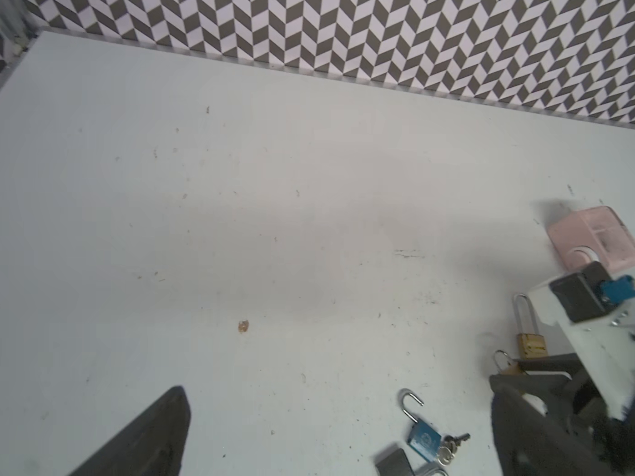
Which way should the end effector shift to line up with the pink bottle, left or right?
right

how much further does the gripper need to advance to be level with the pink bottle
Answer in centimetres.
approximately 27.1 cm

